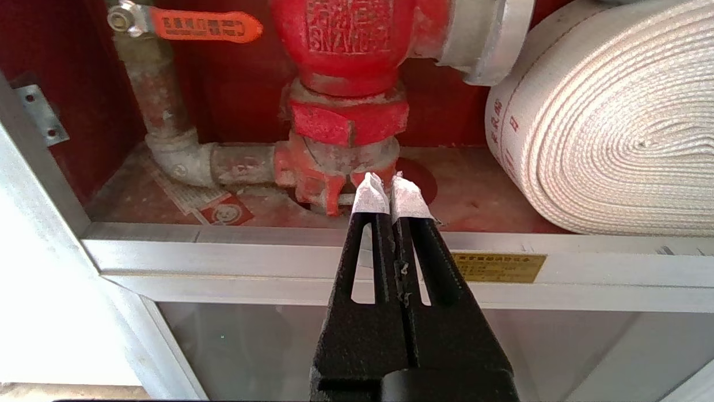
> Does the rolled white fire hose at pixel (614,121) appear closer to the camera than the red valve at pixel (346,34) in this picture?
no
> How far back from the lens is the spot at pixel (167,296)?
approximately 12.6 inches
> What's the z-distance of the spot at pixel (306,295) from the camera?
approximately 12.3 inches
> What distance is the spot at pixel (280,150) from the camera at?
approximately 12.5 inches
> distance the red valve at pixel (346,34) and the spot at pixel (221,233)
approximately 6.7 inches
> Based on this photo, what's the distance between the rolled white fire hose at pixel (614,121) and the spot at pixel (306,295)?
approximately 10.3 inches
